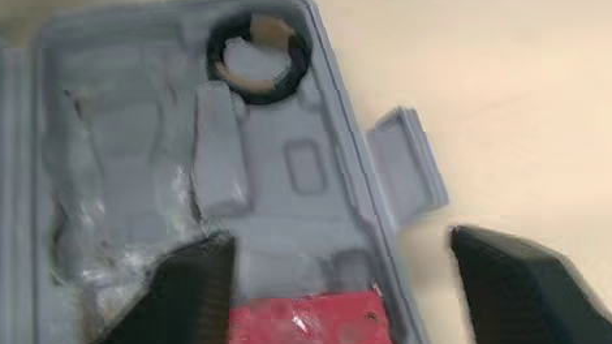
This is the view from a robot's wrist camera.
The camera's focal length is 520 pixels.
- How wide do my fingers need to spread to hold the black tape roll at [261, 30]?
- The real-world width of the black tape roll at [261, 30] is close to 44 millimeters.
- From this vantage point, how far off is the black tape roll at [261, 30]?
- Measured from the camera, the black tape roll at [261, 30] is 222 millimeters away.
